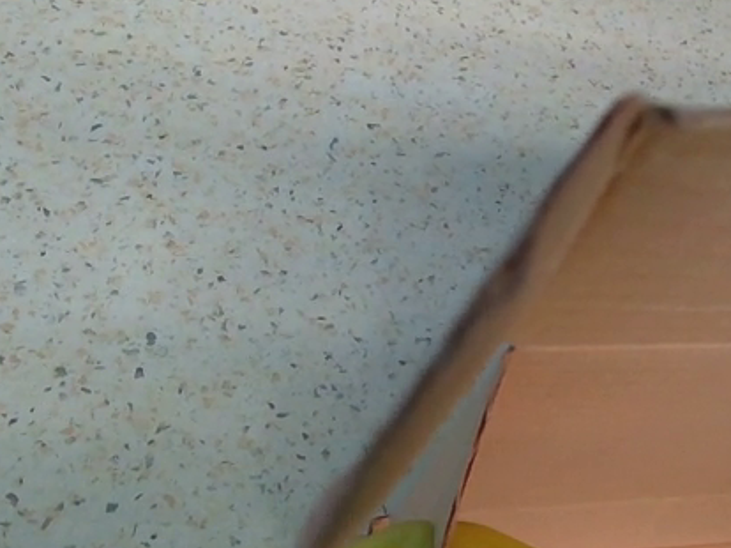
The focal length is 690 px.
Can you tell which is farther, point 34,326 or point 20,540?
point 34,326

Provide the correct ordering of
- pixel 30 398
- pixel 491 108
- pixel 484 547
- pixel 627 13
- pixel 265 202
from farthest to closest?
pixel 627 13 > pixel 491 108 > pixel 265 202 > pixel 30 398 > pixel 484 547

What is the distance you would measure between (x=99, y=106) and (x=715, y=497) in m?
0.245

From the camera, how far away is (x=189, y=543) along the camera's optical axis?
18.7cm

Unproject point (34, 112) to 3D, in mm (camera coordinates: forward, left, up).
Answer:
(265, 120, 59)

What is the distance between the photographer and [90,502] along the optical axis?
0.191 metres

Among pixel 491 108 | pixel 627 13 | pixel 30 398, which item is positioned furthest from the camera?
pixel 627 13

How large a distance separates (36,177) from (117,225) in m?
0.035

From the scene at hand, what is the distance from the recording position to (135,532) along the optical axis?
18.7 cm

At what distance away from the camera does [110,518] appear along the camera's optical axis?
189 millimetres

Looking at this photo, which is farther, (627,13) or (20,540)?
(627,13)

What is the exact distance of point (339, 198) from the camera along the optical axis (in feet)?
0.844

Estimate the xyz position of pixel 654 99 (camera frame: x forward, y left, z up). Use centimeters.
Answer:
(30.8, -13.2, 8.0)

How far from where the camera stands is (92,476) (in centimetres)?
19.5

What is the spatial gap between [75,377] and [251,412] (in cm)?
5.3

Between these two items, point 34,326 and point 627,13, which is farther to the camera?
point 627,13

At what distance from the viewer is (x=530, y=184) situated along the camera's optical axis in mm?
271

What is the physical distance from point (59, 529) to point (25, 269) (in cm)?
8.5

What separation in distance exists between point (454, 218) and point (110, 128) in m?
0.131

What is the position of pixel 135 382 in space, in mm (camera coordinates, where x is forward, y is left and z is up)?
(211, 69, -33)

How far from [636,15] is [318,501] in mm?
287

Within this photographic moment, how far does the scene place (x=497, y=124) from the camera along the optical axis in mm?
287

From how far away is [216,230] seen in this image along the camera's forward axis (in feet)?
0.800
